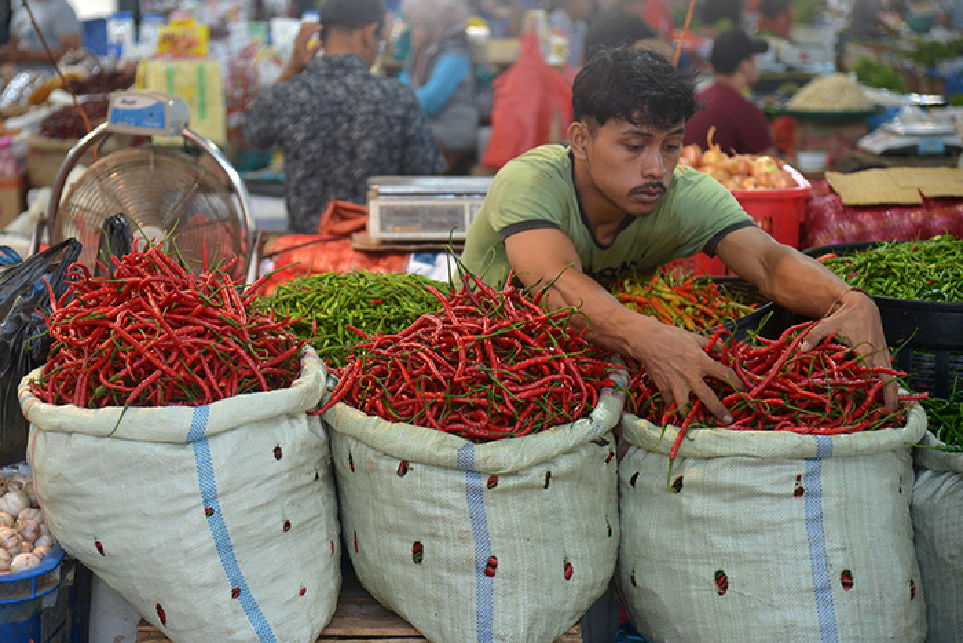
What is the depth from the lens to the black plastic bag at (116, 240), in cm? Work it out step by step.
Edge pixels: (120, 213), (111, 273)
Actual size across the line of sight ≈ 15.9 cm
Size in the image = √((120 − 111)² + (273 − 213)²) = 61 px
Focal length ≈ 850 px
Depth = focal length × actual size ÷ size in the image = 850 × 15.9 ÷ 61 = 221.6 cm
